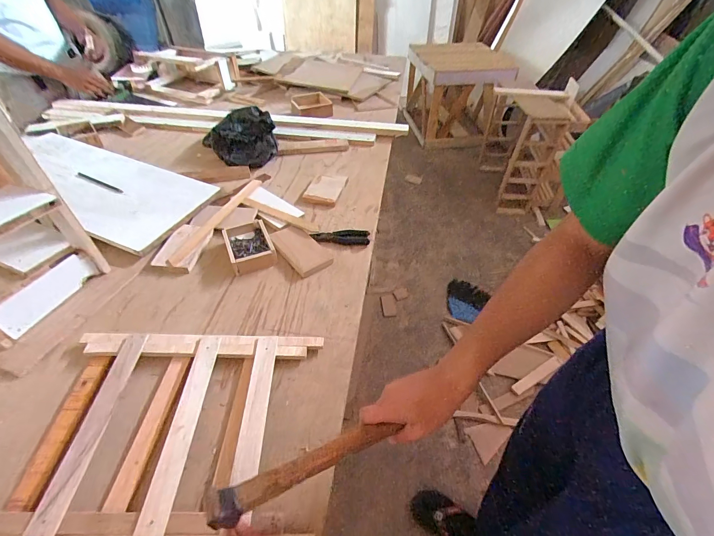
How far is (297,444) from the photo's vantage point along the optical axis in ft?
1.663

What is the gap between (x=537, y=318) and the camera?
41.2 cm

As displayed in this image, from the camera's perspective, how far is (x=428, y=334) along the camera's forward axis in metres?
1.545

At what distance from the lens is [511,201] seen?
2.143m

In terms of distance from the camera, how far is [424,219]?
231.3cm

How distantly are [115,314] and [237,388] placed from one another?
32.1 centimetres

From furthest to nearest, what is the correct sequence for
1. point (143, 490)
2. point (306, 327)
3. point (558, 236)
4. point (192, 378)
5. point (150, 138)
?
point (150, 138) → point (306, 327) → point (192, 378) → point (143, 490) → point (558, 236)

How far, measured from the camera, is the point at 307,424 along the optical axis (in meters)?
0.531

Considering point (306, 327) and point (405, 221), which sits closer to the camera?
point (306, 327)

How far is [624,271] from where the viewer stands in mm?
319

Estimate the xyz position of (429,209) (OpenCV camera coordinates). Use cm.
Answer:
(51.1, -41.4, 239.0)

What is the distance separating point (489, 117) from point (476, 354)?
2488 mm

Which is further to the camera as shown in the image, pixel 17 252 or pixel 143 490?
pixel 17 252

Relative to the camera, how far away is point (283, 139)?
1186mm

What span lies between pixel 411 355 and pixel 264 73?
1483mm

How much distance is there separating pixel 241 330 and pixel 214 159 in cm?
80.8

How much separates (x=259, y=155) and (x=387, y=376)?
0.993 metres

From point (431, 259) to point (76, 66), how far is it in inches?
74.05

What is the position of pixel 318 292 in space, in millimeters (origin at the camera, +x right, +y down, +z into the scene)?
(-82, 53, 724)

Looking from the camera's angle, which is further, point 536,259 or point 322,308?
point 322,308

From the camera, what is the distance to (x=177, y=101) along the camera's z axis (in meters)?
1.418

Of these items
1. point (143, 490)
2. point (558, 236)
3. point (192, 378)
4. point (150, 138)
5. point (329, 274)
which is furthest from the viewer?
point (150, 138)

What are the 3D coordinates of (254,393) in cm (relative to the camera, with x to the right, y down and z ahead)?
(-17.1, 20.9, 56.4)
